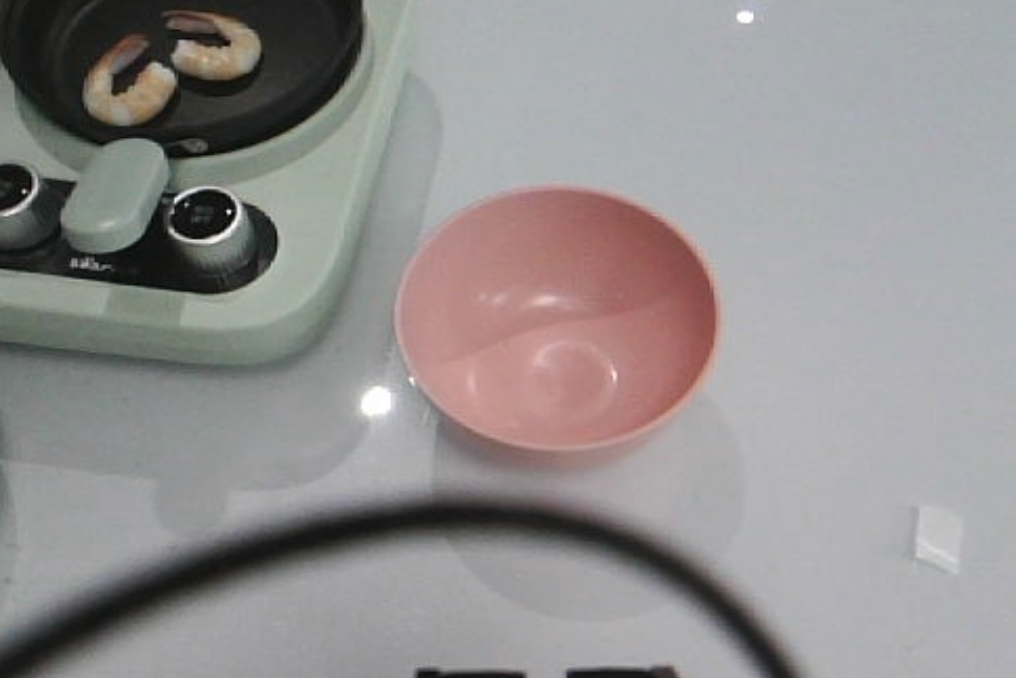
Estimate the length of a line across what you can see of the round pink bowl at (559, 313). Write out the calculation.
Real span ≈ 13.3 cm
Edges: (395, 319), (716, 319)
Apparent span = 716 - 395 = 321 px
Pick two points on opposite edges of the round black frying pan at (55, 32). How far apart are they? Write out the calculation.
Real span ≈ 15.0 cm
Edges: (9, 72), (349, 72)
Apparent span = 349 - 9 = 340 px
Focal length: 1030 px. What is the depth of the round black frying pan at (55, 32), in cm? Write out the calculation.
Depth = focal length · real span / apparent span = 1030 · 15.0 / 340 = 45.4 cm
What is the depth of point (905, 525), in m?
0.441
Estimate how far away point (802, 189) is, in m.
0.532
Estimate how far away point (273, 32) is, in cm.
50.6
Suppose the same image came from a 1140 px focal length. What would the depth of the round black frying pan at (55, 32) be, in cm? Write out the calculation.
Depth = focal length · real span / apparent span = 1140 · 15.0 / 340 = 50.3 cm
